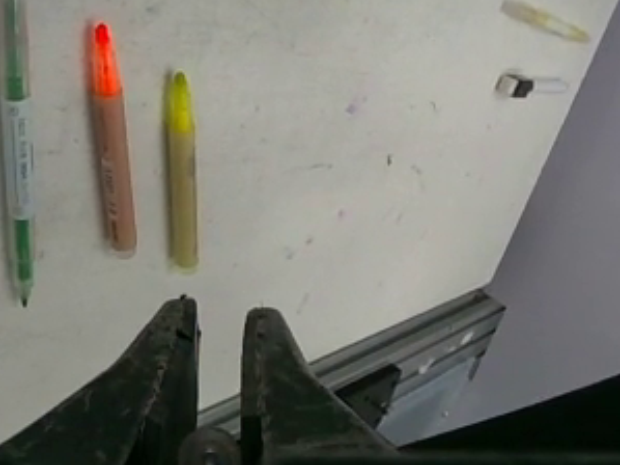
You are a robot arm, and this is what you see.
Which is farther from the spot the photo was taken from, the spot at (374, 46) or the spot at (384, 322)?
spot at (384, 322)
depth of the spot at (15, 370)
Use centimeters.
34.0
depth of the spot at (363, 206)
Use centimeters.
51.0
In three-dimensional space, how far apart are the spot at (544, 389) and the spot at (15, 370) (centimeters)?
60.8
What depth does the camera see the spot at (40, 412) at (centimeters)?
36.7
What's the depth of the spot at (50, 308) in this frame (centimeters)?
33.8
